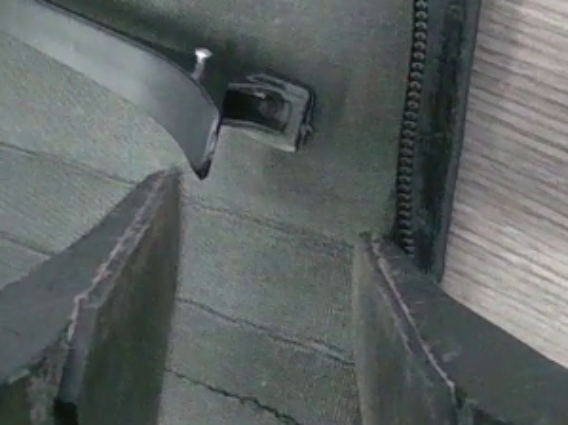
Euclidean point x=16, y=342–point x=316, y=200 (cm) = 8.0
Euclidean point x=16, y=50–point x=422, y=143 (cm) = 9.8
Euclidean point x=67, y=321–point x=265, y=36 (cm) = 7.7
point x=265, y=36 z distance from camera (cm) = 15.4
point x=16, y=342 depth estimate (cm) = 9.0
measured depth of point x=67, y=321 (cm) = 9.6
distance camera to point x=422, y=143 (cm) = 14.3
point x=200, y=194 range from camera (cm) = 17.4
